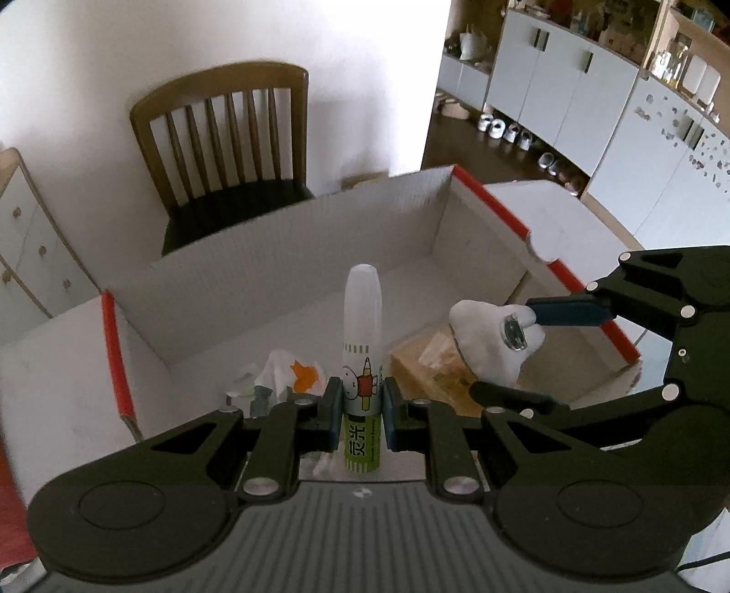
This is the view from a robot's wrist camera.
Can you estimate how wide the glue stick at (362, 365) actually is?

16 mm.

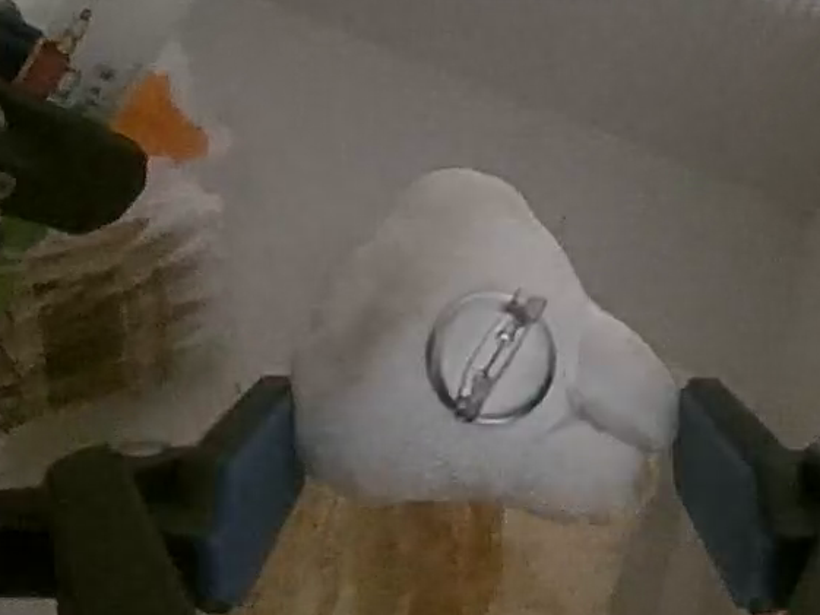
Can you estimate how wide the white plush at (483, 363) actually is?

46 mm.

